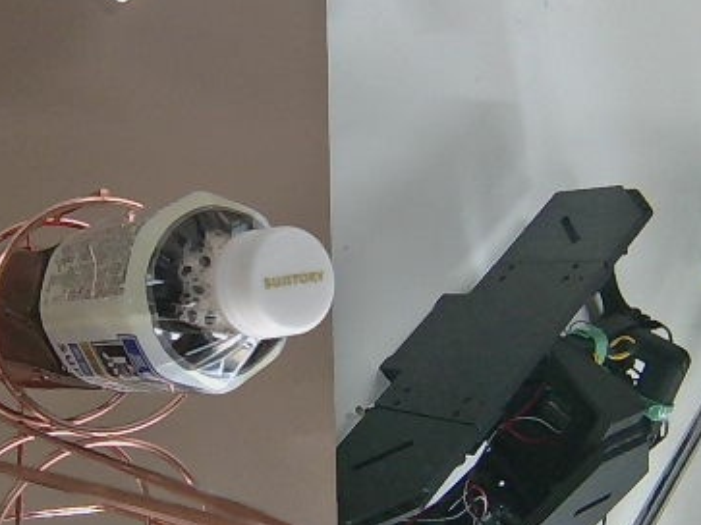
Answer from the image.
For this image, is the camera closer to pixel <620, 305> or not, when compared with pixel <410, 429>? Write 1 for yes and 0 for no.
=> 0
For this image, is the camera closer to pixel <649, 138> or not, when compared with pixel <448, 261>? Write 1 for yes and 0 for no.
=> 0
Please give distance of pixel <448, 261> from pixel <516, 168>. Round it. Tell me briefly.
=> About 0.12 m apart.
How much distance separates the camera from pixel <537, 66>? Round it. Tell me briefly.
=> Depth: 0.90 m.
Where along the depth axis is pixel <516, 168>, counting from the camera? Round it. Answer in a sentence.
=> The depth is 0.88 m.
